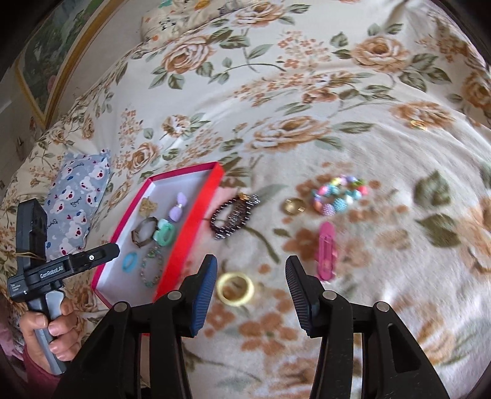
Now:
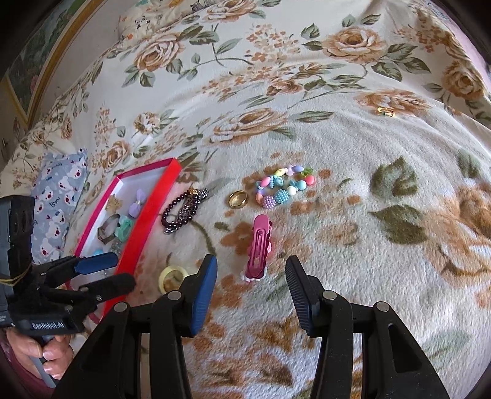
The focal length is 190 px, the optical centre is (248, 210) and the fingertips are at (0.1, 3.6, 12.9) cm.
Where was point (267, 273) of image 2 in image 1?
[336, 277]
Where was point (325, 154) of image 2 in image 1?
[372, 166]
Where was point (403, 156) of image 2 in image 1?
[437, 170]
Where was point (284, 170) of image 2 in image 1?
[338, 180]
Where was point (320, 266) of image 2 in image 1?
[380, 268]
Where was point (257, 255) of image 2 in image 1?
[326, 260]
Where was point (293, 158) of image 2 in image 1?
[344, 168]
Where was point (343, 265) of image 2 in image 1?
[398, 266]
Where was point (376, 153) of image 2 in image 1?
[415, 166]
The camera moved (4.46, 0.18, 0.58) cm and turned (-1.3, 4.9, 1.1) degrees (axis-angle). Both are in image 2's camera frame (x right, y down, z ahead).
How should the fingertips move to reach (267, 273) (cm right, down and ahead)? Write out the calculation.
Same point in image 1: (336, 277)
Lens distortion: too large to triangulate
Depth by eye ≈ 13.7 cm
Right of the camera ≈ 1.4 cm
Down from the camera ≈ 4.8 cm
Offset = (right, down, depth) - fingertips = (1.4, 4.8, 13.7) - (0.1, 3.6, 12.9) = (1.3, 1.2, 0.8) cm
Would closing now pinch that exact spot? maybe
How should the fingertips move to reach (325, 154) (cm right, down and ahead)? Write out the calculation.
Same point in image 1: (372, 166)
Lens distortion: too large to triangulate
Depth by eye ≈ 18.9 cm
Right of the camera ≈ 8.4 cm
Down from the camera ≈ -6.1 cm
Offset = (right, down, depth) - fingertips = (8.4, -6.1, 18.9) - (0.1, 3.6, 12.9) = (8.3, -9.7, 6.0) cm
Would closing now pinch that exact spot? no
